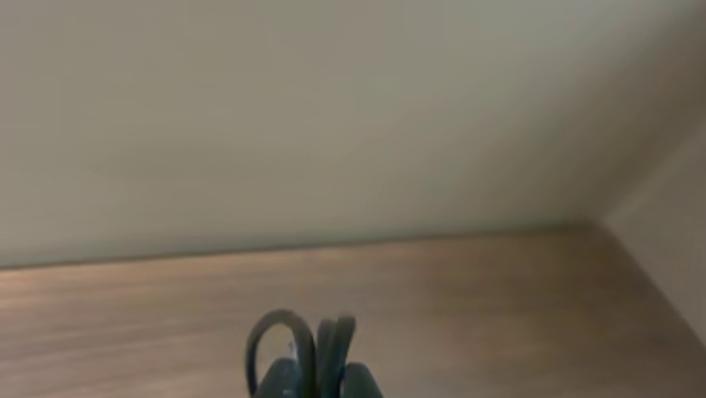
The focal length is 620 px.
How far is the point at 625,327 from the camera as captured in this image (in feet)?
2.97

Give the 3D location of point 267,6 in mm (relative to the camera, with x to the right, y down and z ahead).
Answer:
(-71, -158, 493)

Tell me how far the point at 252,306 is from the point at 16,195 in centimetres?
26.3

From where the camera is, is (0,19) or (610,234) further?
(610,234)

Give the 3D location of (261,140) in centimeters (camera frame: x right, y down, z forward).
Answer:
(-9.3, -5.9, 61.1)

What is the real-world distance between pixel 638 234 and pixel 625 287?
0.386 feet

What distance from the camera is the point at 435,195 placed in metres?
0.82

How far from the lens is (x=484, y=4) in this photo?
1.933ft

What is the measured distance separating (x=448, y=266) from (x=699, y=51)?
43.1cm

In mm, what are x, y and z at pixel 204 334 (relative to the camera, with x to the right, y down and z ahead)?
(-151, 138, 621)

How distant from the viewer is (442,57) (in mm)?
625

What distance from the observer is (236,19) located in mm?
492

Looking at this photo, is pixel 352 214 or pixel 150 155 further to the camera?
pixel 352 214

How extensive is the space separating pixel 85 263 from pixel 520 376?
517 millimetres

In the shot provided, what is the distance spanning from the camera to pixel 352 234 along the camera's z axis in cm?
80.9

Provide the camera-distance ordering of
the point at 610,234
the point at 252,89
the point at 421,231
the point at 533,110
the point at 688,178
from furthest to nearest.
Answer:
the point at 610,234
the point at 688,178
the point at 421,231
the point at 533,110
the point at 252,89

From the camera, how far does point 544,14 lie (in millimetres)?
633

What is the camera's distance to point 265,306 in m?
0.68

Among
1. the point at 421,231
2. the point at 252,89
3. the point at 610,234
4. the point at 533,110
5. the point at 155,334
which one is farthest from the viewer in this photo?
the point at 610,234

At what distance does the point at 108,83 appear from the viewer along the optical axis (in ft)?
1.61

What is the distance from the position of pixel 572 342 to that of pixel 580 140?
27.5cm

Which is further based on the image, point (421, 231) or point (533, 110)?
point (421, 231)

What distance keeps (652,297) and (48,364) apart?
867 millimetres
